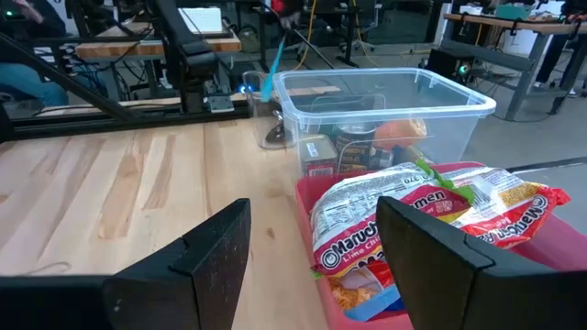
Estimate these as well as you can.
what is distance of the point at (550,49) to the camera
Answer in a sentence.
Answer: Measured from the camera, the point at (550,49) is 2.73 m away.
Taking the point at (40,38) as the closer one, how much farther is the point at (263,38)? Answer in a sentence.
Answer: The extra depth of the point at (263,38) over the point at (40,38) is 2.88 m.
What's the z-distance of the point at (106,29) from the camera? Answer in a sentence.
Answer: The depth of the point at (106,29) is 1.79 m.
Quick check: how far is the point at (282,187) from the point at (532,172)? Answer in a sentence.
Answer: distance from the point at (282,187) to the point at (532,172) is roughly 2.33 m
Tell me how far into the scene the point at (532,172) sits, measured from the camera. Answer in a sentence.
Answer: The camera depth at the point at (532,172) is 2.06 m.
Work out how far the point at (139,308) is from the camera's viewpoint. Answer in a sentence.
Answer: Looking through the camera, the point at (139,308) is about 0.04 m away.
